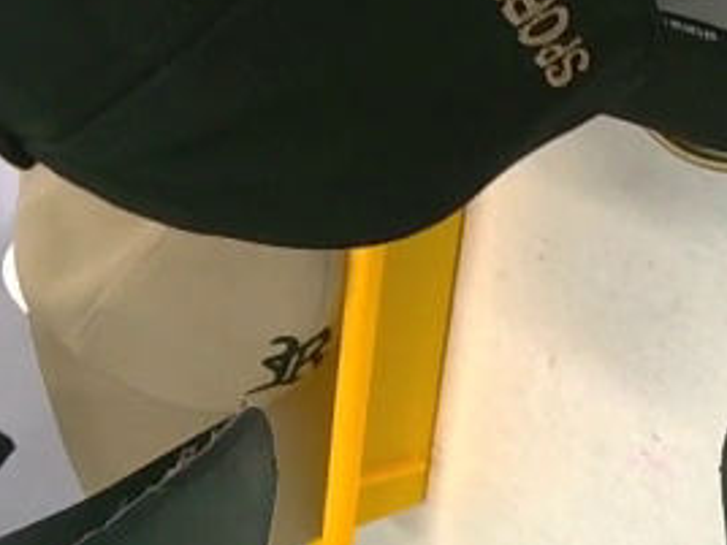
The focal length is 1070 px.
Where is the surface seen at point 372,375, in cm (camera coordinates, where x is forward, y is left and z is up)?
(50.1, -0.6, -4.8)

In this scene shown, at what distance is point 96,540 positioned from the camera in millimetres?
100

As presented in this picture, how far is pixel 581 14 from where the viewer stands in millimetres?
205

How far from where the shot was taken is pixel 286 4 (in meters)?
0.191

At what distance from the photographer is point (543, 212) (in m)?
0.448

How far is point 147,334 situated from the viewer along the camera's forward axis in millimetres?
468

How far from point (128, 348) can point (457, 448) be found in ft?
0.545

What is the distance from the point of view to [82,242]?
0.464 metres

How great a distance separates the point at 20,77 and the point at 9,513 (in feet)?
2.624

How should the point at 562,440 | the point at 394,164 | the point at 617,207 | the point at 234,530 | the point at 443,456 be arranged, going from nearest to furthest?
1. the point at 234,530
2. the point at 394,164
3. the point at 617,207
4. the point at 562,440
5. the point at 443,456

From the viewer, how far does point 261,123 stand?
20.9cm

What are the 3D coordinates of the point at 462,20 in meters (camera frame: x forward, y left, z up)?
(0.198, -0.019, 0.046)

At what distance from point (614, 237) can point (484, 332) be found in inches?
4.15

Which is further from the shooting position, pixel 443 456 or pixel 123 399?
pixel 443 456

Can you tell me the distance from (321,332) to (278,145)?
278 mm

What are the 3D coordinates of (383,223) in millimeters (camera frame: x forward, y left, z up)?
(238, -5, 11)

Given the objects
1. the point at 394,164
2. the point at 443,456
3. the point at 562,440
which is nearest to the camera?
the point at 394,164

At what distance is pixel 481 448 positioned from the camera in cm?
51.2

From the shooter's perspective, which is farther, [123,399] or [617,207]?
[123,399]

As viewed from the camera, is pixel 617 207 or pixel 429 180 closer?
pixel 429 180

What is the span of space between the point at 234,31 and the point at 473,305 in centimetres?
32.6

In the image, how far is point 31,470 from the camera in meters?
0.937

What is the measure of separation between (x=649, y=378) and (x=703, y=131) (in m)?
0.121
